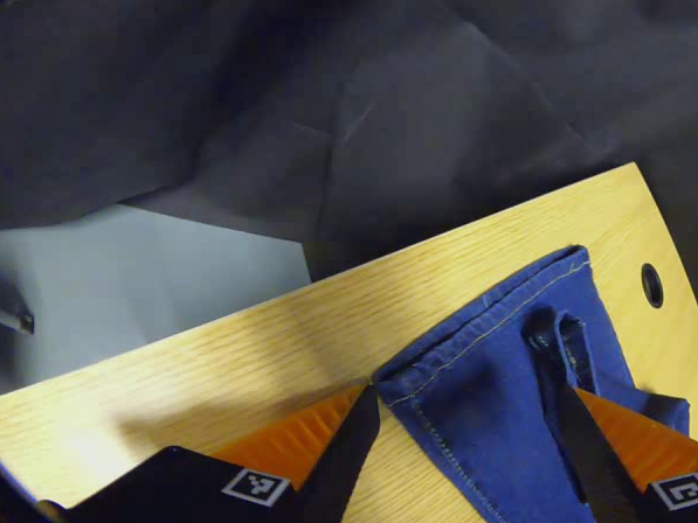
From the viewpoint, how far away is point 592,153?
41.7 cm

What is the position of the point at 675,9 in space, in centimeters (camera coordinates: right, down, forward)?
(33.7, -33.7, 20.5)

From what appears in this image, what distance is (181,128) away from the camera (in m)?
0.514

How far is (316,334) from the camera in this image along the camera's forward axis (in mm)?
154

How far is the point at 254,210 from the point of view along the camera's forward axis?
2.556 feet

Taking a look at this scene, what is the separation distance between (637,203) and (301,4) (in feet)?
1.650

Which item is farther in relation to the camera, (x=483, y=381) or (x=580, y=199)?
(x=580, y=199)

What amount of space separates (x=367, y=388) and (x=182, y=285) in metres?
0.738

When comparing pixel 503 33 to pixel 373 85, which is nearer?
pixel 503 33

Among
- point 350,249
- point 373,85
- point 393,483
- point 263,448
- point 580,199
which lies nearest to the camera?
point 263,448

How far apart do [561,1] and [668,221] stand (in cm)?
36.9

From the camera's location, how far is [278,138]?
1.930ft

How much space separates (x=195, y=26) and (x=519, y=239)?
43.1 centimetres

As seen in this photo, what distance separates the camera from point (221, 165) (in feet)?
2.085

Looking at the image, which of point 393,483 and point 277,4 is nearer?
point 393,483

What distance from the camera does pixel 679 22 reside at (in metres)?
0.213

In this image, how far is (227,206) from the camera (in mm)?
758

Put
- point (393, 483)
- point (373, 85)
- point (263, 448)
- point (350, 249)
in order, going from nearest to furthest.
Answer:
point (263, 448) < point (393, 483) < point (373, 85) < point (350, 249)

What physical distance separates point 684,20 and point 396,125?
433 mm

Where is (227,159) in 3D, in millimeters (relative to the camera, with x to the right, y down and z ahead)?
(-226, -194, 622)

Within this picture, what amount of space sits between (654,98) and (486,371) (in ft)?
1.439

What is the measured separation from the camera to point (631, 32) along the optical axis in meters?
0.265

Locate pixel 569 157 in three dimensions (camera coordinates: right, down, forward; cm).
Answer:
(30.5, -17.1, 44.0)
